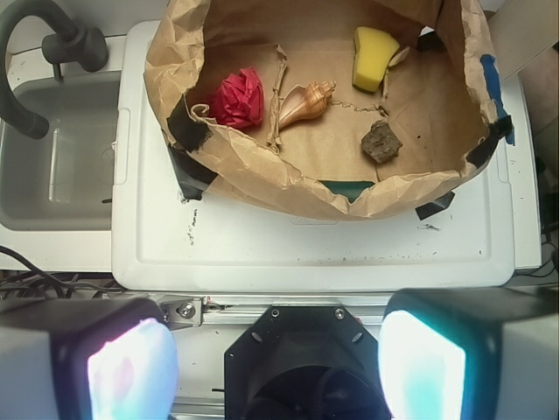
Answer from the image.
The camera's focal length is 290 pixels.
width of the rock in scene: 3 cm
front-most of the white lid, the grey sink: the white lid
